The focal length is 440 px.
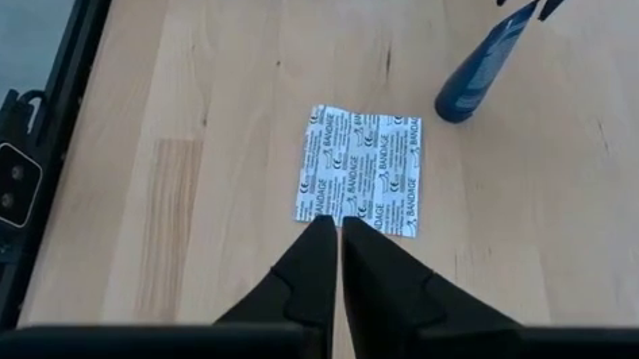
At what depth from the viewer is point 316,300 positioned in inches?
2.60

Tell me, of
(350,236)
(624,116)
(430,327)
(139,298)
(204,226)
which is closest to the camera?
(430,327)

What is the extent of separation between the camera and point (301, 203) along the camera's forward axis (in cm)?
30.2

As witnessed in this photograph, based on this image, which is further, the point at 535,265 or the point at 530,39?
the point at 530,39

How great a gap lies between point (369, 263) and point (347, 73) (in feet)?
0.926

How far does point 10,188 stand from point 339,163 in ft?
0.687

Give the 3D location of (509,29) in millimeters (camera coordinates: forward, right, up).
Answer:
(255, 110, 87)

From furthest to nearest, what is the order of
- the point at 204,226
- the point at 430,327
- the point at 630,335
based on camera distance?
1. the point at 204,226
2. the point at 430,327
3. the point at 630,335

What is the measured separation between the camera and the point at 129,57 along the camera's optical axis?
1.105ft

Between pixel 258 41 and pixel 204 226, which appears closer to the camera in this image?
pixel 204 226

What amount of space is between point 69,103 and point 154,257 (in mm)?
137

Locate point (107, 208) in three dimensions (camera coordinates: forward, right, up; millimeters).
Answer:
(291, -144, -20)

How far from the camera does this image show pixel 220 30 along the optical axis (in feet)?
1.156

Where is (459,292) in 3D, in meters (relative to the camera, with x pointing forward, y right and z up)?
(0.071, 0.022, -0.018)

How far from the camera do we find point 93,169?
300 millimetres

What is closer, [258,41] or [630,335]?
[630,335]

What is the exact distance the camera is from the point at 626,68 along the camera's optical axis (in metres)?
0.369

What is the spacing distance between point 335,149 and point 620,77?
0.813ft

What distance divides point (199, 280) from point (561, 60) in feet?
1.094

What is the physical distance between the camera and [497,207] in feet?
1.030

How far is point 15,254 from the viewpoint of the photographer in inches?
10.58

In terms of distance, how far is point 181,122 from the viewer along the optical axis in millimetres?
319

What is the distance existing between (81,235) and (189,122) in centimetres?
10.6
